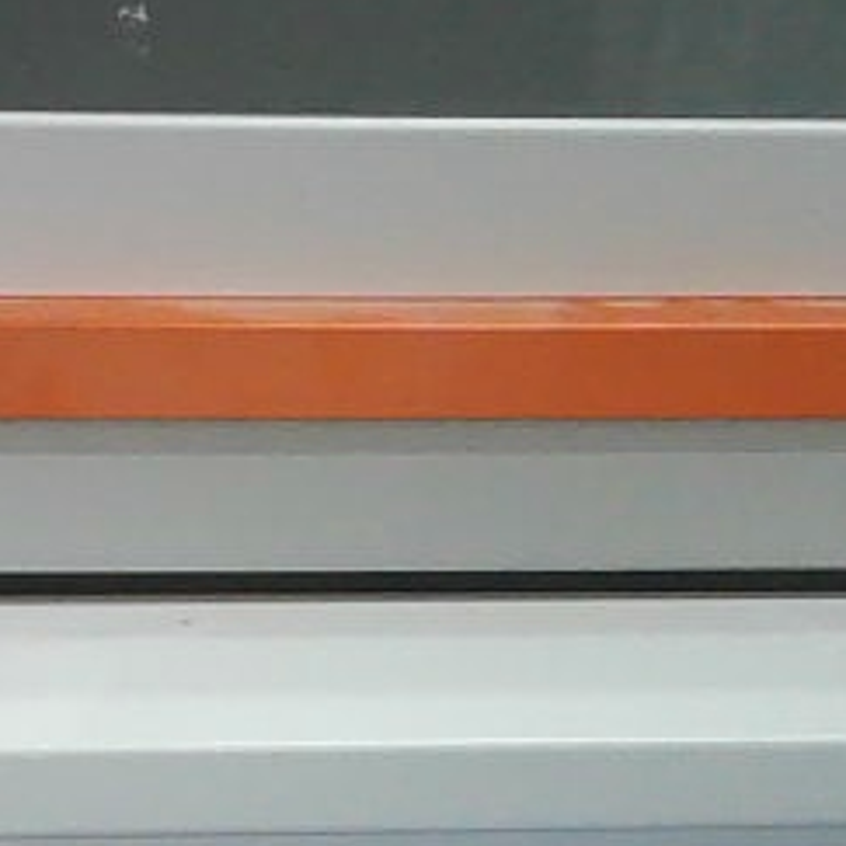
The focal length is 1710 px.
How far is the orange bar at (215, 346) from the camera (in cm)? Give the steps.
True span ≈ 2.3 cm
Endpoints: (215, 415), (216, 301)
Span in the image = √((216 - 215)² + (415 - 301)²) = 114 px
Depth = focal length · true span / span in the image = 1710 · 2.3 / 114 = 34.5 cm
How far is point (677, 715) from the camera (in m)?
0.350
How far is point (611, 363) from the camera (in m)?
0.350
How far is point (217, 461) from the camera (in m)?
0.367
